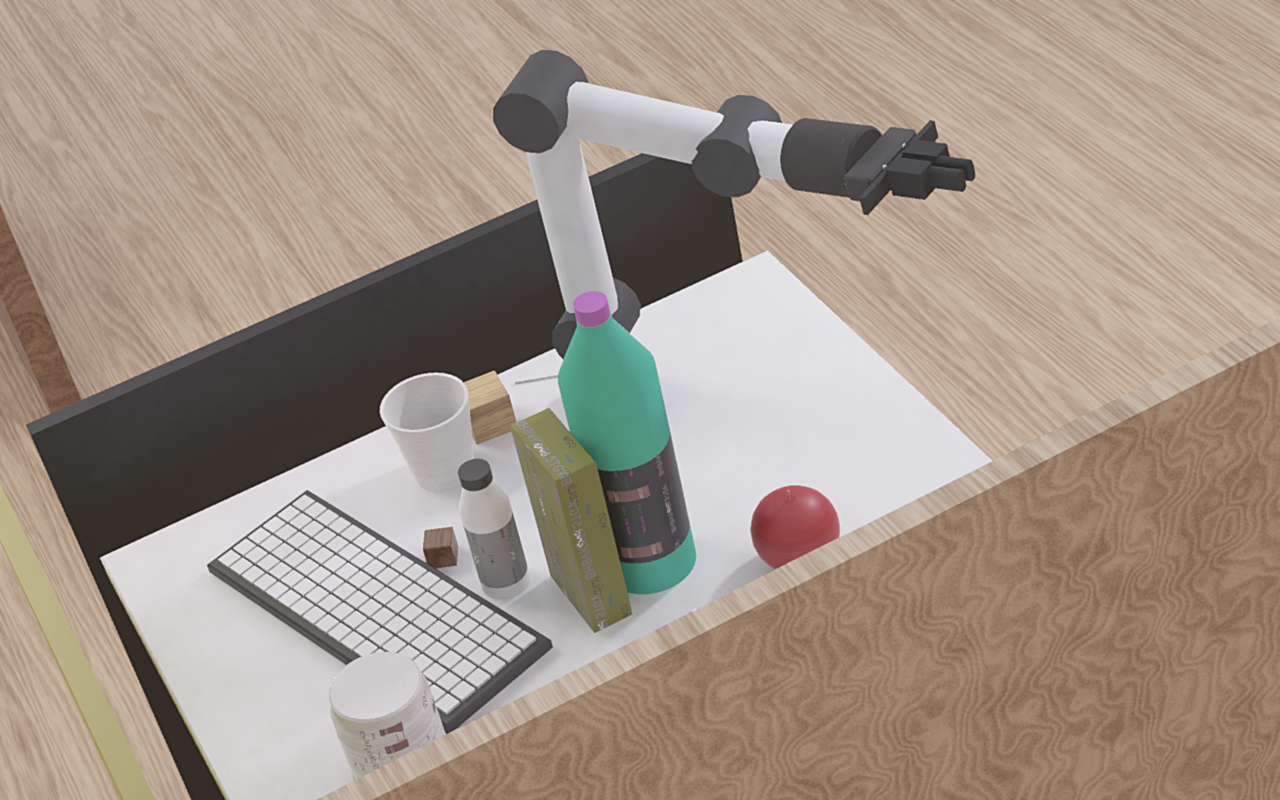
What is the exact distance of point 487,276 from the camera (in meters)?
2.549

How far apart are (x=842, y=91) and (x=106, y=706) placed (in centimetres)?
235.6

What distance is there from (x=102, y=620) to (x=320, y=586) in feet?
3.518

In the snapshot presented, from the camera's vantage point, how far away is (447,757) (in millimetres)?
1396

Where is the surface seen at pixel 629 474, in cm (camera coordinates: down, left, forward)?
(6.6, 0.9, 211.8)

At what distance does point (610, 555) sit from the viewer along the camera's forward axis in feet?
7.030

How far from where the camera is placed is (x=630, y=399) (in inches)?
81.48

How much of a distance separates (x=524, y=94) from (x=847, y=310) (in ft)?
4.598

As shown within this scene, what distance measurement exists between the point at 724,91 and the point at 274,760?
2.094 metres

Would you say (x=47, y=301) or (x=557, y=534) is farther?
(x=47, y=301)

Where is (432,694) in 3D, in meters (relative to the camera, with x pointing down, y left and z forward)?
(0.263, 0.185, 2.138)

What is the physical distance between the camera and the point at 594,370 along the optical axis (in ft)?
6.761

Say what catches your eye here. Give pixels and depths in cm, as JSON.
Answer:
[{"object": "bottle", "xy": [491, 532], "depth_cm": 218.6}, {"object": "cup", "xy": [431, 428], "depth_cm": 230.6}]

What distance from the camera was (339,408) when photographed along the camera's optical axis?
254.8cm

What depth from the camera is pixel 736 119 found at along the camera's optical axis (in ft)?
7.236

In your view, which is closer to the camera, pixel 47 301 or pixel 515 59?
pixel 47 301

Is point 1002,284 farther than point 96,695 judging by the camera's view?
Yes

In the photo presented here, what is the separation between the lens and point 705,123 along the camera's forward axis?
2203 mm
